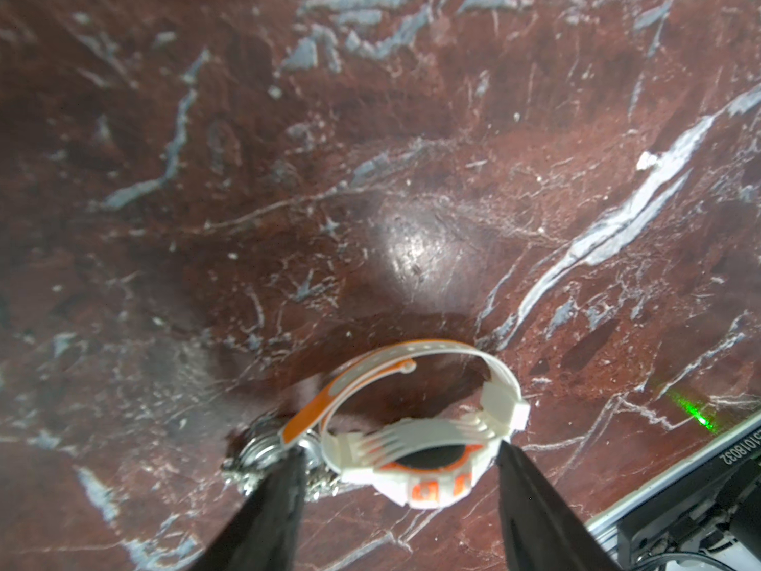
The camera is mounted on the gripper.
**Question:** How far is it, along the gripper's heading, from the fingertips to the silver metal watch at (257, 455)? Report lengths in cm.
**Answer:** 0.8 cm.

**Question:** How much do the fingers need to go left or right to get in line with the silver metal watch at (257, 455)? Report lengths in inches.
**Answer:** 1.8 in to the left.

